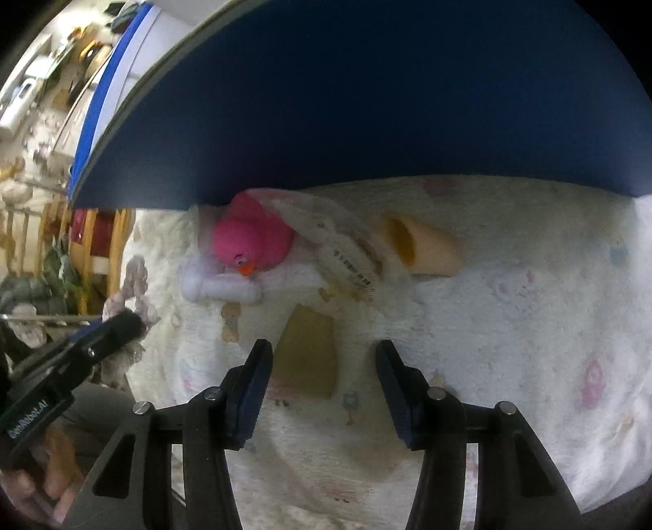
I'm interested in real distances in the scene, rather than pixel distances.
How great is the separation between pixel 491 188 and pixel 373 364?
0.104m

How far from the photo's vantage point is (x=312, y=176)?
0.114 metres

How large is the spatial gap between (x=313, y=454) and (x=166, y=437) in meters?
0.092

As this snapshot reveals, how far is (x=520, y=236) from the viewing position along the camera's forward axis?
0.293 ft

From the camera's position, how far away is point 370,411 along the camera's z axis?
11.1 cm

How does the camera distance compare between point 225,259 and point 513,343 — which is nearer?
point 513,343

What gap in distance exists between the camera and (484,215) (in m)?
0.097

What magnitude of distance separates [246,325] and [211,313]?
35 mm

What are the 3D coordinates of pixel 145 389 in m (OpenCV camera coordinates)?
(-0.190, 0.114, 0.199)

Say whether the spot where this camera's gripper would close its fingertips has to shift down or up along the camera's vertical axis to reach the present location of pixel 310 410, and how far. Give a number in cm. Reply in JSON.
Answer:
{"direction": "down", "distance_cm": 3.3}

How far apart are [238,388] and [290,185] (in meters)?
0.102

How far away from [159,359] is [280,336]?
148 millimetres

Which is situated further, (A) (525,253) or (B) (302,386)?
(B) (302,386)

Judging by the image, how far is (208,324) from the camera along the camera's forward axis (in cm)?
16.3

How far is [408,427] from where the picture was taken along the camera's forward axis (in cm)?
6.6

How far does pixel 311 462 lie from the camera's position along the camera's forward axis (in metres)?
0.121

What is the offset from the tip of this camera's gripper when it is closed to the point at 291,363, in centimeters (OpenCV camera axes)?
(-1.9, 0.8, 0.3)

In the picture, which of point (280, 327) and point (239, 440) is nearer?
point (239, 440)

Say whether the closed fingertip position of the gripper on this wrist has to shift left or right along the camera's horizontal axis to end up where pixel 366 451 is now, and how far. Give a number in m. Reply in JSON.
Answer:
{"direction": "right", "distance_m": 0.021}

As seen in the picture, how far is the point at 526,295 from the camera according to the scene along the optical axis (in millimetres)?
87

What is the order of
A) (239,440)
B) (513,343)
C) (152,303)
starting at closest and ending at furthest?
(239,440) < (513,343) < (152,303)

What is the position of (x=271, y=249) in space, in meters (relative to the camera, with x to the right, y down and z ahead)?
(-0.027, -0.017, 0.124)

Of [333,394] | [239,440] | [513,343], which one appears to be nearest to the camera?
[239,440]

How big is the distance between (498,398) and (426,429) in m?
0.055

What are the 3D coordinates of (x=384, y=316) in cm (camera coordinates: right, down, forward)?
(2.9, 1.6, 11.5)

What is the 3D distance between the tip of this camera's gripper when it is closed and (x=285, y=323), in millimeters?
27

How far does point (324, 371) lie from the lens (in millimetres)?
124
